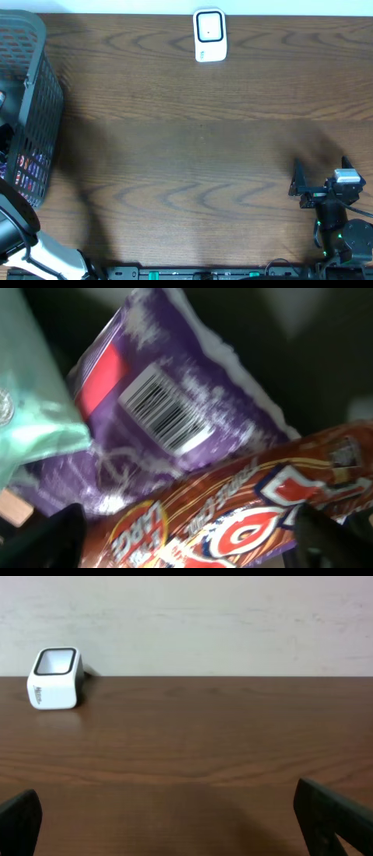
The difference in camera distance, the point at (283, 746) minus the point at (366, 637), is -19.6 cm.
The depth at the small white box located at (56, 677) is 42.9 cm.
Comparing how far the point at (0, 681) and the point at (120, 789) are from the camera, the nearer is the point at (120, 789).
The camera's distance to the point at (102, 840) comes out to 24.7 cm.
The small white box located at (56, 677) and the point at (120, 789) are 25.4 cm apart.
